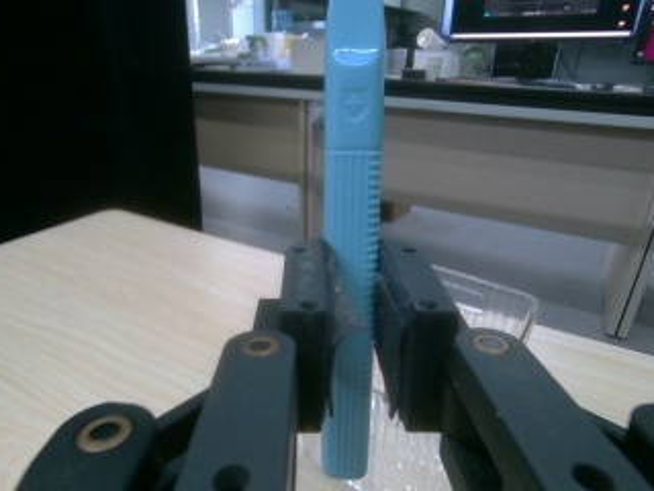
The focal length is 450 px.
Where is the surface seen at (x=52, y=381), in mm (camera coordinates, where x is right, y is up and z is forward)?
(-216, -107, 339)

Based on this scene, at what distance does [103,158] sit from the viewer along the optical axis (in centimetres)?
141.7

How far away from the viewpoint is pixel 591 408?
1.101 ft

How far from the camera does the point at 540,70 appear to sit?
1.821m

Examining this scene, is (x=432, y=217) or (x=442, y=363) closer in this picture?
(x=442, y=363)

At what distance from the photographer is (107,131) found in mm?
1407

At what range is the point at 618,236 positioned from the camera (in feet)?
4.369

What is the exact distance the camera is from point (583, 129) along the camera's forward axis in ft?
4.101

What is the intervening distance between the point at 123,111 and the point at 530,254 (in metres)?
1.754

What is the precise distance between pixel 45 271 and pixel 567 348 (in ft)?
1.790

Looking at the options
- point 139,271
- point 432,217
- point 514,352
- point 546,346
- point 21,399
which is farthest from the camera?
point 432,217

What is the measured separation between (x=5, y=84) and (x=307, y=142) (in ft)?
2.972

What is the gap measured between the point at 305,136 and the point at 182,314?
4.105 ft

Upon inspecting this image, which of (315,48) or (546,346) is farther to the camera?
(315,48)

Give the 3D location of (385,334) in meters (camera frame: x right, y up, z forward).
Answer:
(0.011, -0.017, 0.084)

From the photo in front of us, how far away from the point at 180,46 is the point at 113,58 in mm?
231

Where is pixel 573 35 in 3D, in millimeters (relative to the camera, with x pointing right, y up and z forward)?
(846, 722, 1551)

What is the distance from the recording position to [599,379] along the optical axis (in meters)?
0.363

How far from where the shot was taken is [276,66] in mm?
1596

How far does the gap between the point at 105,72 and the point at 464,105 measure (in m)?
1.063

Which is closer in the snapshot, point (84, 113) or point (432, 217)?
point (84, 113)

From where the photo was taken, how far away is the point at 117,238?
0.575 metres

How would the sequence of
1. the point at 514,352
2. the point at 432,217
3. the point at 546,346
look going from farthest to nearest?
the point at 432,217, the point at 546,346, the point at 514,352
